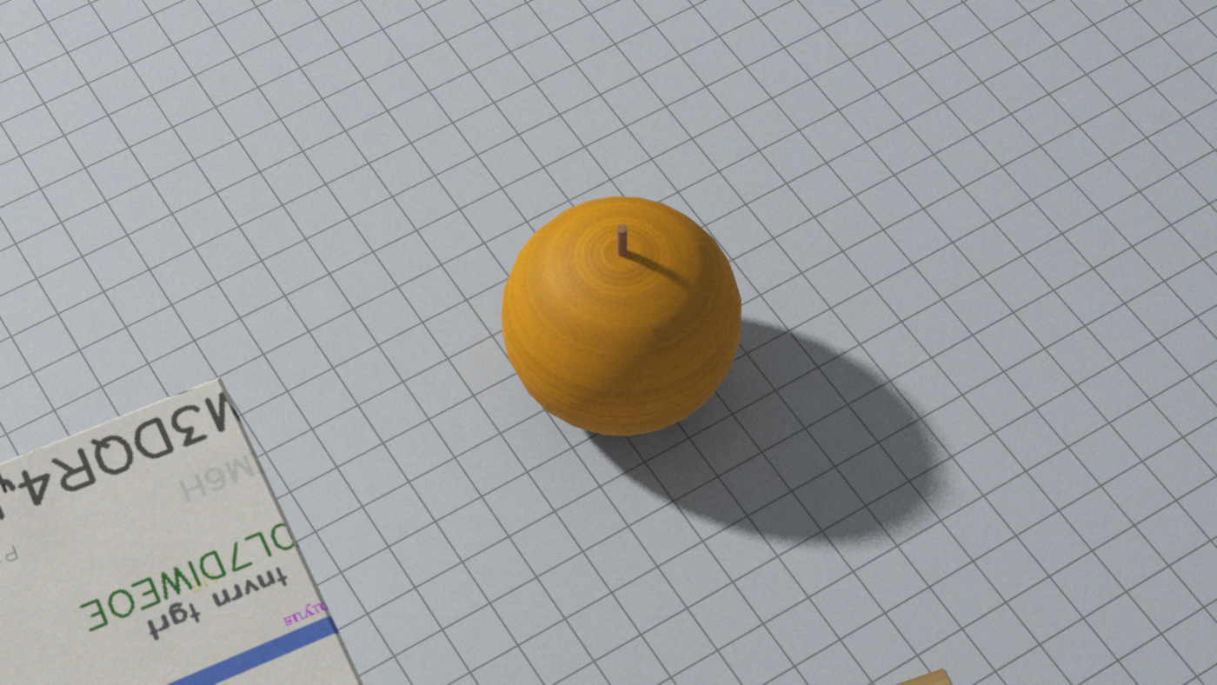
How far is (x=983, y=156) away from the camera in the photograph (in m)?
0.669

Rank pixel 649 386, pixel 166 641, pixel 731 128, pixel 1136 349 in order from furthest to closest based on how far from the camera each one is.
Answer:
1. pixel 731 128
2. pixel 1136 349
3. pixel 649 386
4. pixel 166 641

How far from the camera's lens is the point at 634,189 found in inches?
26.06

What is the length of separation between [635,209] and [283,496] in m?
0.118

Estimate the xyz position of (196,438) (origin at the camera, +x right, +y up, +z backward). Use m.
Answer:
(-0.071, -0.017, -0.406)

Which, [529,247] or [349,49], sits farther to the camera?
[349,49]

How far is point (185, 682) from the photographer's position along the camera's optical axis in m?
0.381

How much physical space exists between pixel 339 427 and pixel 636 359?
91 millimetres

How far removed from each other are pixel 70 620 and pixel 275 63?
326 mm

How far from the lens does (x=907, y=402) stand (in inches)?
24.57

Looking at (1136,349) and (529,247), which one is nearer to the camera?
(529,247)

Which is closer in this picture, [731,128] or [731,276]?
[731,276]

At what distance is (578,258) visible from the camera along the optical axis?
0.581 meters

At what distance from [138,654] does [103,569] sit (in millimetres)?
17

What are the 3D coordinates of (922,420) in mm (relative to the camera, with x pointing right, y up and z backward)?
(83, -21, -621)

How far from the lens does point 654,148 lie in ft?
2.198

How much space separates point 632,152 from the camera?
0.669 m

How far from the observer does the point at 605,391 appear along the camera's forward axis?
1.904ft

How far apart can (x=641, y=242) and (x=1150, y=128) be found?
0.177 meters

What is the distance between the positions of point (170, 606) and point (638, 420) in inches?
8.56

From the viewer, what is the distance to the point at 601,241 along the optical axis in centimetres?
58.3

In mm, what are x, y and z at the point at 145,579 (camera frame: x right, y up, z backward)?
(-77, -39, -391)

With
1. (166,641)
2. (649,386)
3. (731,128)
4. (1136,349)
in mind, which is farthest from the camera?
(731,128)
